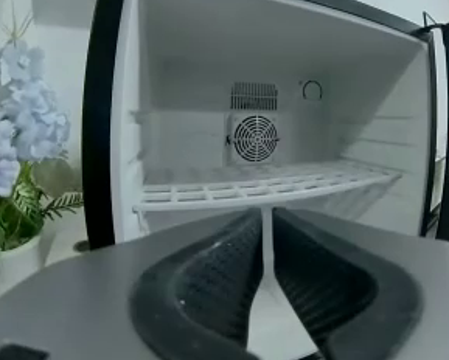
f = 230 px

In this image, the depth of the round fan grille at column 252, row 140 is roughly 15.0 inches.
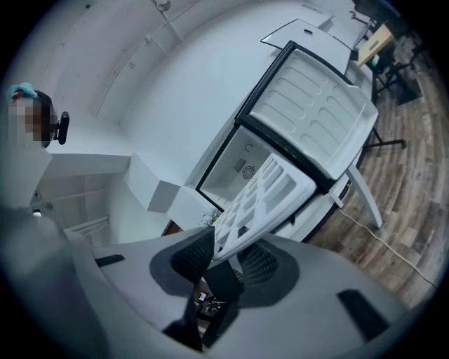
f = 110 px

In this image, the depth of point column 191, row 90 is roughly 34.7 inches.
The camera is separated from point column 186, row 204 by 36.9 inches.
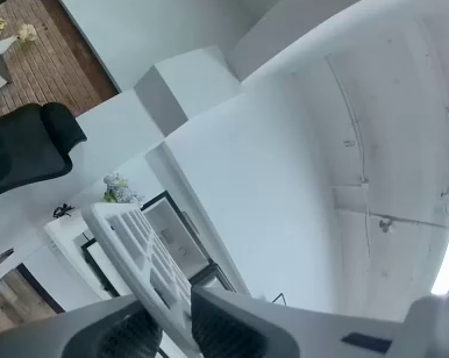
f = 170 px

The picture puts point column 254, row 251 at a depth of 56.5 inches.
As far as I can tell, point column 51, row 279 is 27.0 inches from the camera.
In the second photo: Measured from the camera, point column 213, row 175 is 20.9 inches away.
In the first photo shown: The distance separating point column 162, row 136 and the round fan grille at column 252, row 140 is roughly 5.6 inches.
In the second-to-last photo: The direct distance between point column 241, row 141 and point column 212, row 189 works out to 11.8 inches.
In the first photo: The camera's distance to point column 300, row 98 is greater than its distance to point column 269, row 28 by 7.4 inches.
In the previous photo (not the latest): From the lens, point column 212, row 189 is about 22.8 inches away.
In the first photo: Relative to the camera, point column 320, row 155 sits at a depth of 17.0 inches.
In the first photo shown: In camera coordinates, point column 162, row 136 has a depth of 13.9 inches.
